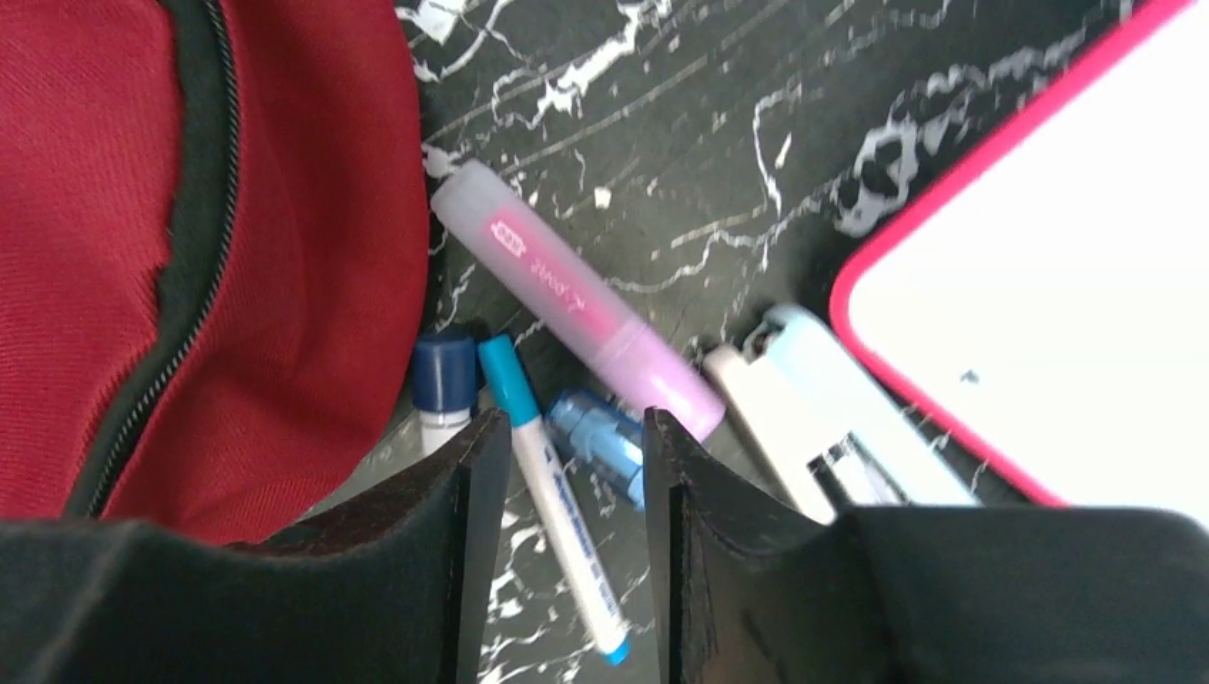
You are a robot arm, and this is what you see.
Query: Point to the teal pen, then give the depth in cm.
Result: column 549, row 492, 21 cm
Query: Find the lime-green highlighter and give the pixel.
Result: I can't tell, because I don't see any lime-green highlighter.
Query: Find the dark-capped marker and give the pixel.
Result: column 445, row 378
